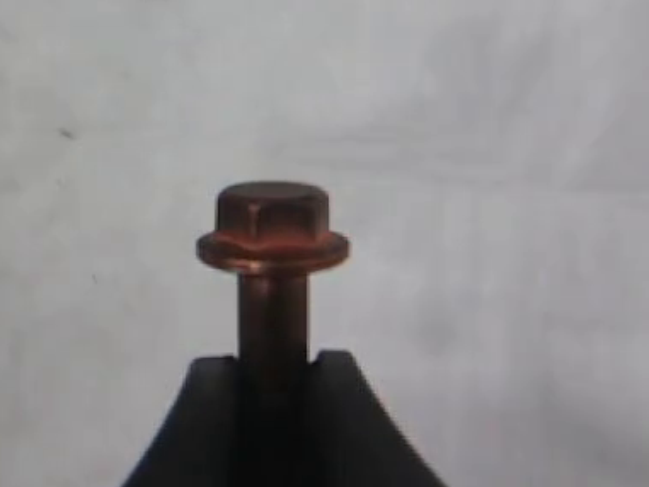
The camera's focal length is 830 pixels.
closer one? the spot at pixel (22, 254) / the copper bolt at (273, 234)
copper bolt at (273, 234)
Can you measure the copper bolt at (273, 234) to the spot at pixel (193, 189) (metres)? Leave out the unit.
0.122
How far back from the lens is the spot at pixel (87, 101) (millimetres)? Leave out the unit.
217
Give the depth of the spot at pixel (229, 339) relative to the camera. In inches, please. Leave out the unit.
8.7
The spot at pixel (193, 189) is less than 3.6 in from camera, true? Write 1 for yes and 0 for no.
0
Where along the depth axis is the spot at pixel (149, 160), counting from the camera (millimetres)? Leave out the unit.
218
